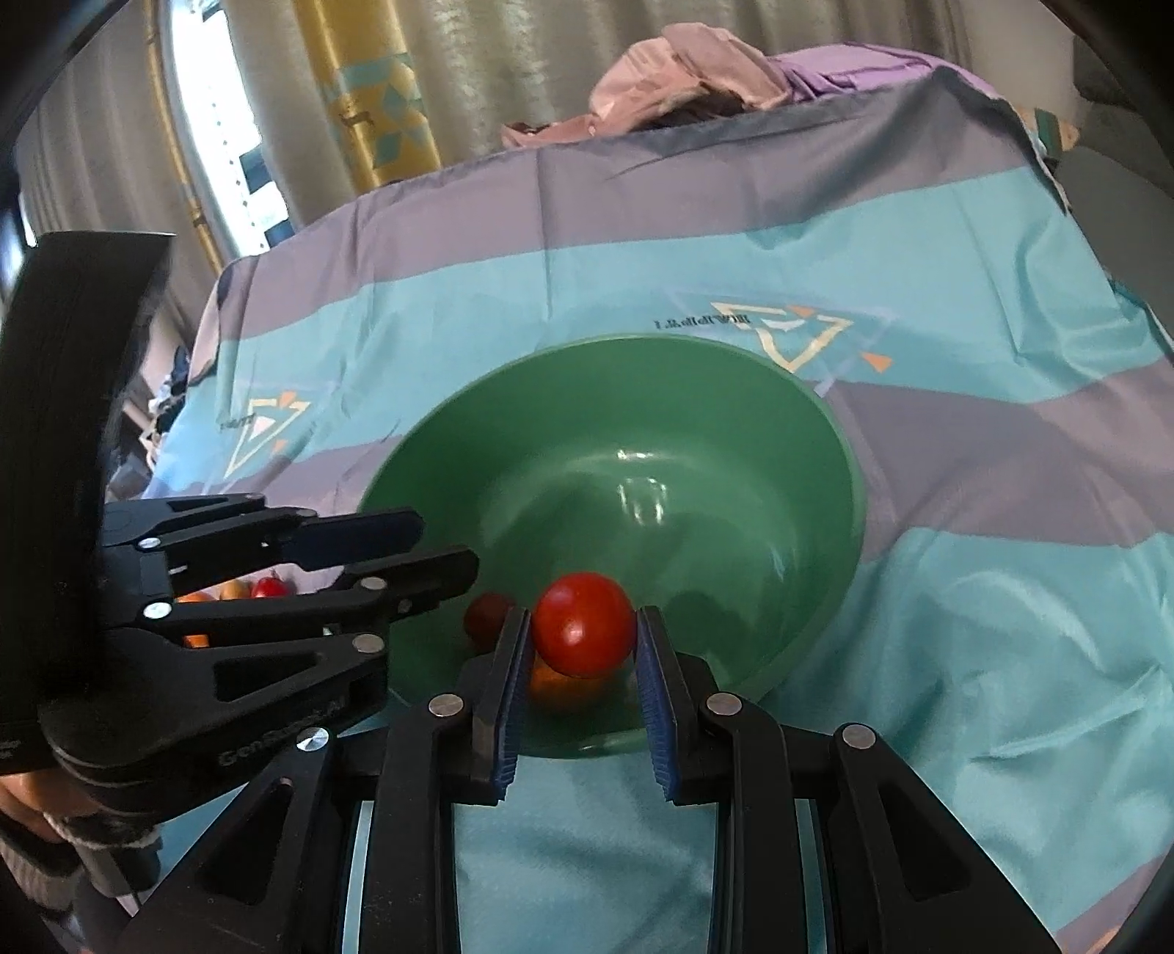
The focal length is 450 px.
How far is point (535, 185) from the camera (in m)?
0.417
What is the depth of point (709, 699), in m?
0.078
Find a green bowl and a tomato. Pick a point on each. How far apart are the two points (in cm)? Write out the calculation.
Green bowl: pixel (670, 465), depth ≈ 24.8 cm
Tomato: pixel (585, 621), depth ≈ 10.9 cm
Offset in the image plane ≈ 6.9 cm
Depth offset = 24.8 - 10.9 = 13.9 cm
Straight-line distance = √(offset in the image plane² + depth offset²) = √(6.9² + 13.9²) = 15.5 cm
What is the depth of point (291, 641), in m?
0.080
